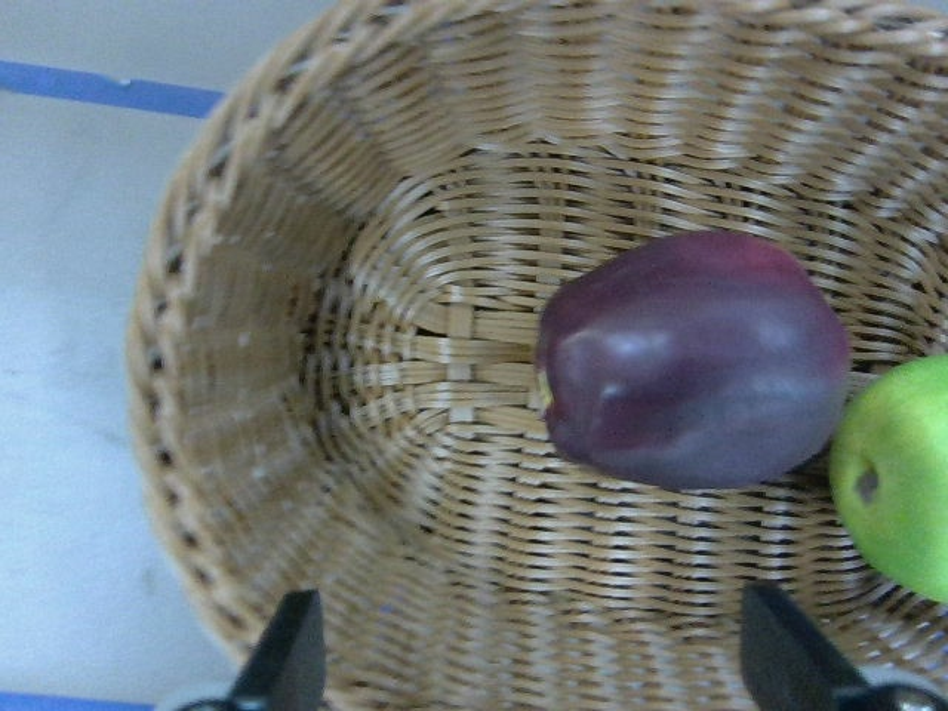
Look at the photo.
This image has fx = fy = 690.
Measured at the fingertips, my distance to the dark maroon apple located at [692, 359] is 8cm.
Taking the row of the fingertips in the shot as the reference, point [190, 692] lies below it.
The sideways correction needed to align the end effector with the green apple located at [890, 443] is 12cm right.
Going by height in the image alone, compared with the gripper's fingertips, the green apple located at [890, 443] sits higher.
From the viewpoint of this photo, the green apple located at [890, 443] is 22cm away.
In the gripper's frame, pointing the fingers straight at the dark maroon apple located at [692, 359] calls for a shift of 5cm right and 5cm up.
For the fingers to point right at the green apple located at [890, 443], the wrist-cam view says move up.
